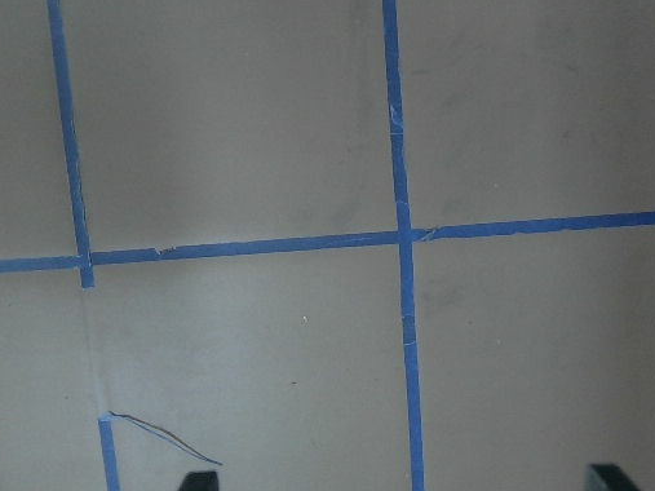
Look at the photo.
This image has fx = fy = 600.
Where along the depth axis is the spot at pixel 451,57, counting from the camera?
439 mm

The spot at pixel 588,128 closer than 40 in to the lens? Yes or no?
Yes

